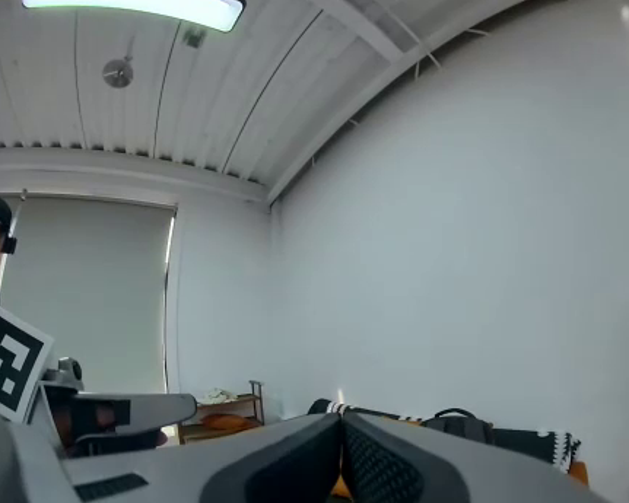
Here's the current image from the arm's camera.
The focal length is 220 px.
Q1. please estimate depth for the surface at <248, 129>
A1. about 195 cm

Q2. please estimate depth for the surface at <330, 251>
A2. about 171 cm

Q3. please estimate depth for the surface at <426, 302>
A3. about 98 cm

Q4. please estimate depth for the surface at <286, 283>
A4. about 218 cm

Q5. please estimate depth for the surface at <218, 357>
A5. about 176 cm

